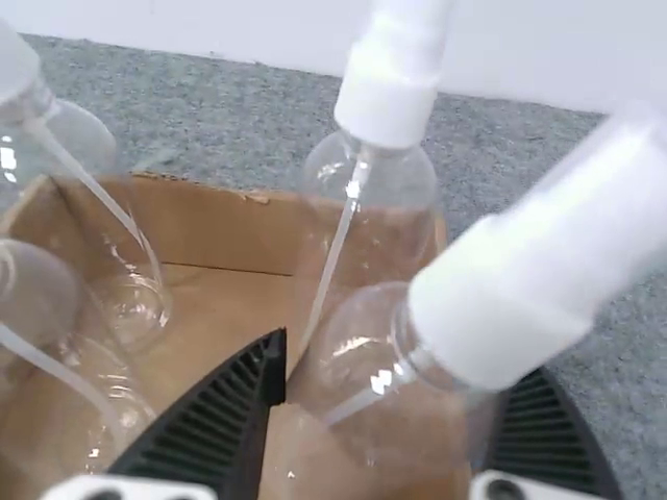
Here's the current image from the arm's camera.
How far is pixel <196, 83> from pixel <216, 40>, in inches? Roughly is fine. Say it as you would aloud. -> Two inches
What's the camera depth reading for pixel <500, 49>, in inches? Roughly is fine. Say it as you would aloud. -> Fifteen inches
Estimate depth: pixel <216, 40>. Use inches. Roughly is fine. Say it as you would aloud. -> Sixteen inches
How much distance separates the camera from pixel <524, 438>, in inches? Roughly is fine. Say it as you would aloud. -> Three inches
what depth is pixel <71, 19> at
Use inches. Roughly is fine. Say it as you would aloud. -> Sixteen inches
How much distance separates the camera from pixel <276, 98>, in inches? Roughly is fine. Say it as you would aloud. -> Fifteen inches
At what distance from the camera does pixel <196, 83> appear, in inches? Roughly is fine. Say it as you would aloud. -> Fifteen inches
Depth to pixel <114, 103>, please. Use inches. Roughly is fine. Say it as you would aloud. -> Fourteen inches
